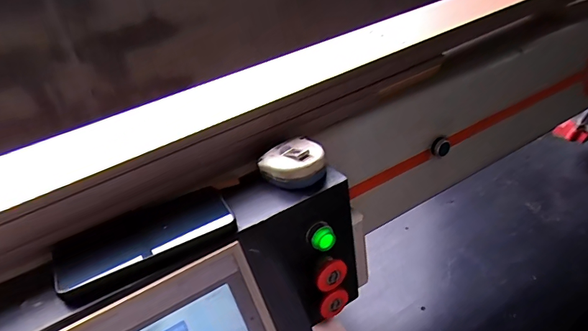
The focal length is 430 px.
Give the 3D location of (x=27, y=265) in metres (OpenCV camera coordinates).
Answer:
(-0.243, 0.091, 0.386)

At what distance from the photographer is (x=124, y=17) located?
1.33 metres

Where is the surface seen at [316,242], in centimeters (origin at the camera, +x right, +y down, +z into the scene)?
(2.3, 7.9, 43.7)

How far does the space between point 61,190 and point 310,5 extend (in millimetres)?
1346

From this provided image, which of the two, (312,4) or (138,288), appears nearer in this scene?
(138,288)

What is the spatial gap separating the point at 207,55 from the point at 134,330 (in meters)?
1.25

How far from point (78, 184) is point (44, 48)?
3.404 feet

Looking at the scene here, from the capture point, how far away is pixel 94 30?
1.29m

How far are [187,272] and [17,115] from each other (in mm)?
1187

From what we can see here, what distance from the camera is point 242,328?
394 millimetres

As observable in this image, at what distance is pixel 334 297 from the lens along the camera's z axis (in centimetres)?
48.3

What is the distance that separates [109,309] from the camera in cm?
35.5

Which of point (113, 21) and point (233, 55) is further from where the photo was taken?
point (233, 55)

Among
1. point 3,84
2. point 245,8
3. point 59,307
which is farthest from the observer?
point 245,8

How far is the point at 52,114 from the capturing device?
4.271ft

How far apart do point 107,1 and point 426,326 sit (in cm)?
123.8

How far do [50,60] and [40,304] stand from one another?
1.10 meters

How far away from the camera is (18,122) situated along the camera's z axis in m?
1.29

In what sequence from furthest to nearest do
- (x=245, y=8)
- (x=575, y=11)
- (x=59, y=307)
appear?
1. (x=245, y=8)
2. (x=575, y=11)
3. (x=59, y=307)

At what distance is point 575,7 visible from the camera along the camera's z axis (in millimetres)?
583

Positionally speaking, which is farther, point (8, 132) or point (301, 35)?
point (301, 35)

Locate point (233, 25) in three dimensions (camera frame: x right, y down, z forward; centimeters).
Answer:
(-20.7, -47.9, 145.4)

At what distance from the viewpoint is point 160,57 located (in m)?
1.43
